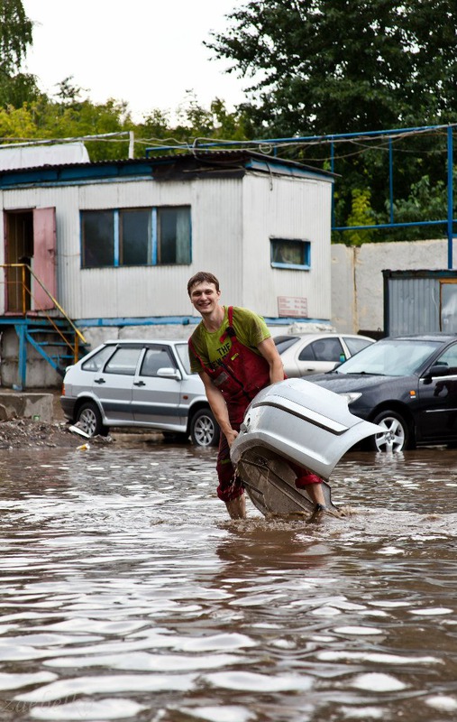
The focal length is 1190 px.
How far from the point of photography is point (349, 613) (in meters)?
5.07

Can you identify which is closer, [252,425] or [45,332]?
[252,425]

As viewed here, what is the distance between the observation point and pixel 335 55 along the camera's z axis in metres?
39.2

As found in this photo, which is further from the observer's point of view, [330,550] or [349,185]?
[349,185]

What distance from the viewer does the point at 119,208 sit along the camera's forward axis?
27.5 metres

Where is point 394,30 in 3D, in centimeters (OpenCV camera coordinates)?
(542, -1080, 3906)

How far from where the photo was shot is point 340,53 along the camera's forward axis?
129ft

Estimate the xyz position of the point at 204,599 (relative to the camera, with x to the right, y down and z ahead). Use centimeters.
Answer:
(-11, 109, 545)

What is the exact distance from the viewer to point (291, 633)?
4.66 meters

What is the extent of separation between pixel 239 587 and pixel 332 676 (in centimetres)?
183

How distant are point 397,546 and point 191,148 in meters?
19.9

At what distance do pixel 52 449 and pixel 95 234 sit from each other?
11.8 meters

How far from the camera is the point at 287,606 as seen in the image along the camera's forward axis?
525 centimetres

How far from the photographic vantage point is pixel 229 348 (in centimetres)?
817

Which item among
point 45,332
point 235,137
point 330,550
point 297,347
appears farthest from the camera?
point 235,137

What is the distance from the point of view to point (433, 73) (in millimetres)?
38438

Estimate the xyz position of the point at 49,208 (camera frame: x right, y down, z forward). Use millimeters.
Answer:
(-4182, -3541, 27859)

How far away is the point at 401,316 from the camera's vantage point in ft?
76.6

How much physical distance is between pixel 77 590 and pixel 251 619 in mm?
1152

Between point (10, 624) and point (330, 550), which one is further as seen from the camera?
point (330, 550)

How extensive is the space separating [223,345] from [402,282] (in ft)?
50.9

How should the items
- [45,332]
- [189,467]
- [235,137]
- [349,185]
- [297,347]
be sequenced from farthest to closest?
[235,137]
[349,185]
[45,332]
[297,347]
[189,467]

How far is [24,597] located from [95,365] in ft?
43.6
